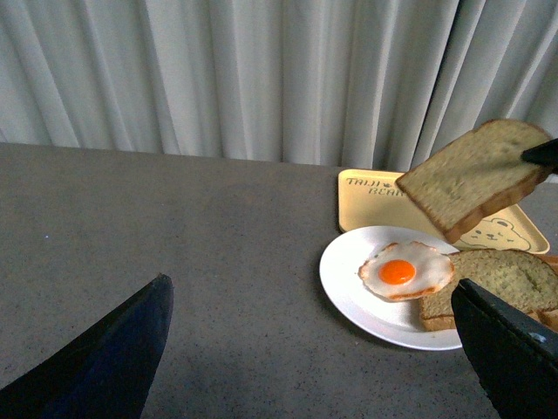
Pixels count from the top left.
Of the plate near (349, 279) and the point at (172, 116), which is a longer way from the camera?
point at (172, 116)

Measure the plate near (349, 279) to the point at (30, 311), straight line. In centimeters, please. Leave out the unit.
37.9

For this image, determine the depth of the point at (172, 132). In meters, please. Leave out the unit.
0.726

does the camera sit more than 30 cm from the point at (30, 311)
yes

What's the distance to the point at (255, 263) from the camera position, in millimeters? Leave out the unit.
473

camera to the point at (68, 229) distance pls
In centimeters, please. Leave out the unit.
54.0

